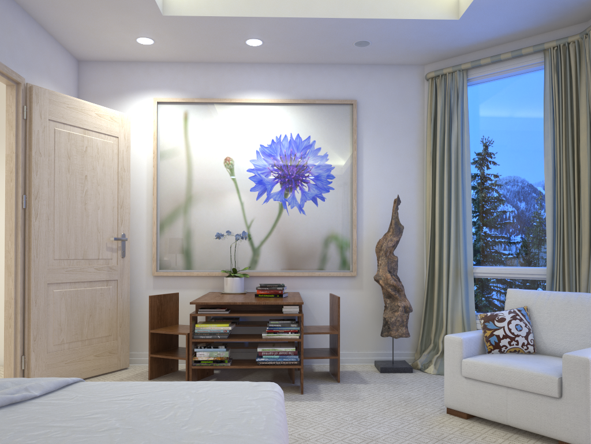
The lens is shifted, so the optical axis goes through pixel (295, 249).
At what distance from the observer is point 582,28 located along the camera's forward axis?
11.5 ft

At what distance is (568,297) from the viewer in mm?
2845

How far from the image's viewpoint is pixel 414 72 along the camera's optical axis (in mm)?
4290

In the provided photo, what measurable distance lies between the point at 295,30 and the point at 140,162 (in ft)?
5.37

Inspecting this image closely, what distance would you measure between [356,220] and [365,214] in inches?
4.0

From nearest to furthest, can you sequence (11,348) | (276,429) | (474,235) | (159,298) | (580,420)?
(276,429), (580,420), (11,348), (159,298), (474,235)

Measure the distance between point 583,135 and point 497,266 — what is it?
3.59ft

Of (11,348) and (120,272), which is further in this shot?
(120,272)

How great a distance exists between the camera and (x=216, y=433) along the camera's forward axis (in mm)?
1128

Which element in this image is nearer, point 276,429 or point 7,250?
point 276,429

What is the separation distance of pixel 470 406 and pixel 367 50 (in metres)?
2.71

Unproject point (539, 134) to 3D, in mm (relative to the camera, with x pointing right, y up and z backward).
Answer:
(1792, 842, -3747)

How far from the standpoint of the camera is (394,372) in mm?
3938

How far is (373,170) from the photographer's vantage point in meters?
4.27

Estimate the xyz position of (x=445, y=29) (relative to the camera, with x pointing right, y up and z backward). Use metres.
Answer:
(1.06, 1.55, -3.61)

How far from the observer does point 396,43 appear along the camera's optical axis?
152 inches

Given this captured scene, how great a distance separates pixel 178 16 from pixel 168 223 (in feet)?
5.20

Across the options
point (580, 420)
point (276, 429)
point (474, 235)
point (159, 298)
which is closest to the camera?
point (276, 429)

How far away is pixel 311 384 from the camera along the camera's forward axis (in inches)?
141

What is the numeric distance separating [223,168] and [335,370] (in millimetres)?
1855

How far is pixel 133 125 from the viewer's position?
4227 mm

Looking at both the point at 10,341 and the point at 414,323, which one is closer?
the point at 10,341

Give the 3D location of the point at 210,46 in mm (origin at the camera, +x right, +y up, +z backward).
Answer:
(-648, 1552, -3916)
